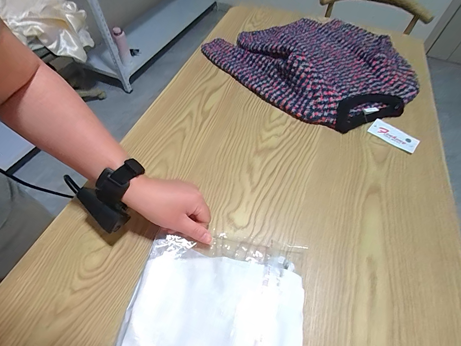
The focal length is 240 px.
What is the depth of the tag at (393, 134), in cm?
49.0
